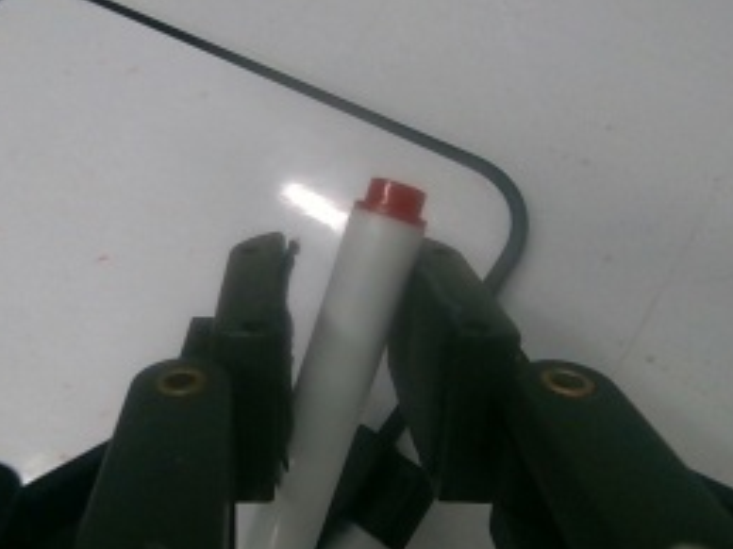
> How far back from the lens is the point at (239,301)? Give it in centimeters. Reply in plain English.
Somewhere near 8.4 cm.
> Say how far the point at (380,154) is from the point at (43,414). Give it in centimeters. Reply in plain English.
Looks like 10.0 cm.
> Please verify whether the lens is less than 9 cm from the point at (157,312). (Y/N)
N
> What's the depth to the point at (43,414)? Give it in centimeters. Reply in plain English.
The point at (43,414) sits about 13.3 cm away.
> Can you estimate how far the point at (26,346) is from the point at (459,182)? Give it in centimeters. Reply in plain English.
Around 11.1 cm.
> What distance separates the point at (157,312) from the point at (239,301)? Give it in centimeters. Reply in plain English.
Approximately 6.5 cm.
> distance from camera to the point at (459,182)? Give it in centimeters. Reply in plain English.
I'd say 14.5 cm.
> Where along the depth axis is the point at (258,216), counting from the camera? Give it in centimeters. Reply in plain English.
The point at (258,216) sits about 14.9 cm away.
